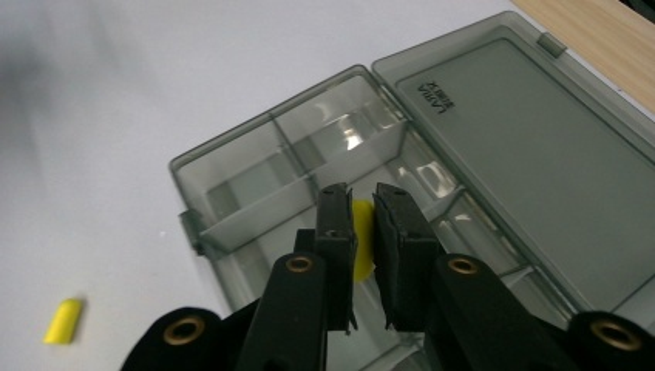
Q1. How far apart, point to point, are the organiser box at (495, 147) and the spot at pixel (451, 214)? Use centimeters.
A1. Approx. 5.4 centimeters

Q2. Please report the distance between the lens and the spot at pixel (436, 207). Use centimeters.
A2. Approx. 17.8 centimeters

Q3. how far is it the spot at pixel (584, 214) to the spot at pixel (408, 214)
Use centimeters.
A3. Approx. 17.7 centimeters

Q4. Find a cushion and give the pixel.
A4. Not visible

